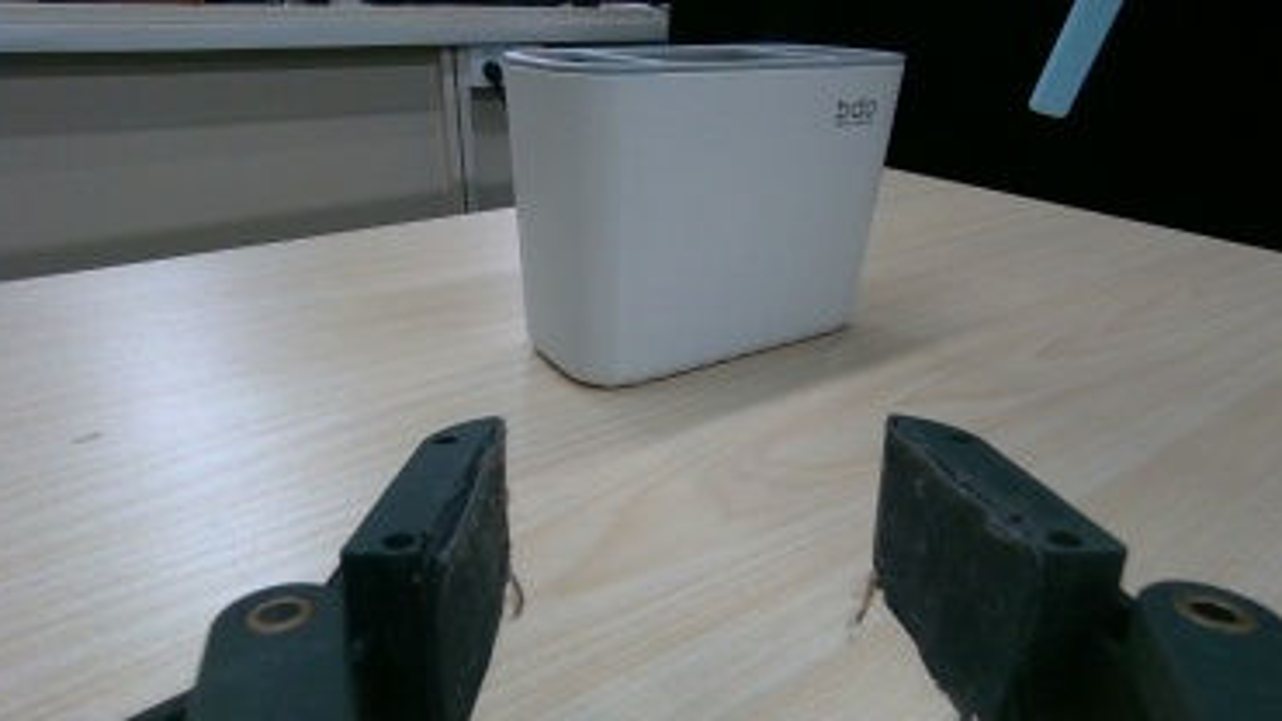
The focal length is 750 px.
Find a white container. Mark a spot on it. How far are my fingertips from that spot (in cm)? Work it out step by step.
Where the fingertips would meet: at (698, 465), depth ≈ 11.4 cm
White container: at (698, 195), depth ≈ 25.6 cm
Ahead = object depth - fingertip depth = 25.6 - 11.4 = 14.2 cm
Right of the fingertips ≈ 1.2 cm
Down from the fingertips ≈ -8.2 cm
Straight-line distance = sqrt(ahead^2 + right^2 + down^2) = sqrt(14.2^2 + 1.2^2 + (-8.2)^2) = 16.4 cm
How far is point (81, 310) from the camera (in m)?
0.34
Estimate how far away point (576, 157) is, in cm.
23.9
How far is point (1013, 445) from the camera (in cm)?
25.2
